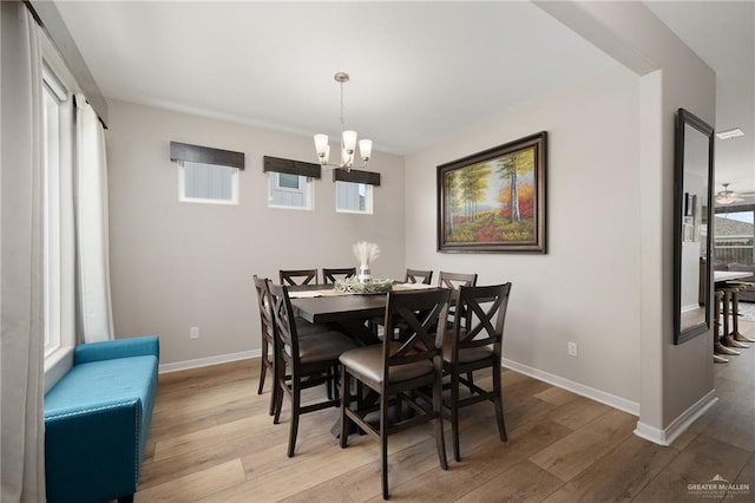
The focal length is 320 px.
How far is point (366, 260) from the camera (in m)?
2.90
